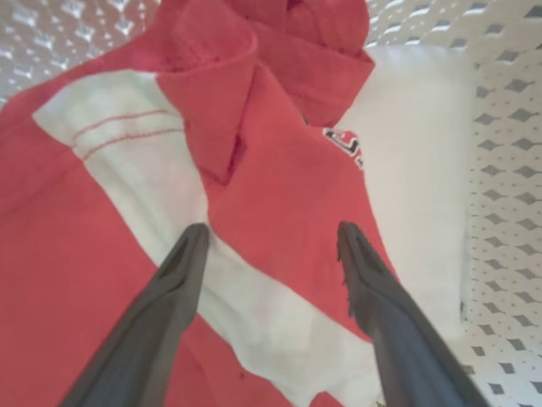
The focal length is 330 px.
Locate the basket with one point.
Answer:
[524, 164]

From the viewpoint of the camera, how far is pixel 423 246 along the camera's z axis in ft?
0.573

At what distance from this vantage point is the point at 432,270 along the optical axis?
17.9cm

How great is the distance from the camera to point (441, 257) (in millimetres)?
177

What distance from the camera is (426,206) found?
6.65 inches
